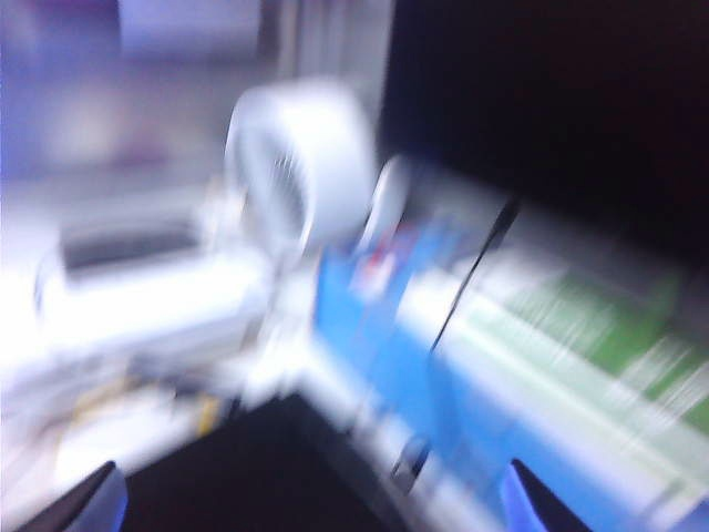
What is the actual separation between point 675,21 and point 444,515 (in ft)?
1.27

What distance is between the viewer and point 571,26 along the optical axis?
367 mm

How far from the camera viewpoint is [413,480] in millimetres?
433

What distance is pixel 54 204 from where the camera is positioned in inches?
29.15

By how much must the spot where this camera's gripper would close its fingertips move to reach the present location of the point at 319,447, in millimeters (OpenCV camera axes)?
(-27, 121, 342)

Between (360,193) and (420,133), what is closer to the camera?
(420,133)

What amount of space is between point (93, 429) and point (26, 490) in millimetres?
70

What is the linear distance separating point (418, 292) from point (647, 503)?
0.25 m

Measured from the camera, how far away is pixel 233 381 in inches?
20.98

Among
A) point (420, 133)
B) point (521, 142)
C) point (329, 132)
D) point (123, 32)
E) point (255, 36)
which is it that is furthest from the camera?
point (255, 36)

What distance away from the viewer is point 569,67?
37.7 centimetres

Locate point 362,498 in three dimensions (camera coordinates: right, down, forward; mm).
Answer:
(2, 185, 399)

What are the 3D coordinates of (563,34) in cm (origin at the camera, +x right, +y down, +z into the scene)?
(15.0, -17.0, 37.5)

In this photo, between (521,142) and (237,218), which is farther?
(237,218)

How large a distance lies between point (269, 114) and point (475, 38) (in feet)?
0.88

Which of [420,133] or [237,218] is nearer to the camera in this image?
[420,133]

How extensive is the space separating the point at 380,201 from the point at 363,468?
13.06 inches

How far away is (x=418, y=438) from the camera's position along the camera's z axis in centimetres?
45.6

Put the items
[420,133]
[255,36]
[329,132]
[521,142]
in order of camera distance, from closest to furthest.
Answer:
[521,142]
[420,133]
[329,132]
[255,36]

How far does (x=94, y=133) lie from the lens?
0.73 meters

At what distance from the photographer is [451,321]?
0.45 metres

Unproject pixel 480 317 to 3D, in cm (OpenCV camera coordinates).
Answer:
(10.8, 4.8, 45.6)

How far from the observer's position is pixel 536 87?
40.5cm

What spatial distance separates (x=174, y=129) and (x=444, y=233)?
46.2 cm

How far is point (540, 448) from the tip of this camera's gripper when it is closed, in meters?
0.30

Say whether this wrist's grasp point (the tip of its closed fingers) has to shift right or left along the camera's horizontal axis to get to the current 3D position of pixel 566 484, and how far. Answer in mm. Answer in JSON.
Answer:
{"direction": "right", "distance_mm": 148}

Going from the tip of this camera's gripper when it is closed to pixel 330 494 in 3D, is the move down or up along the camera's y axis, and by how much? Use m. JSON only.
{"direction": "down", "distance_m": 0.145}
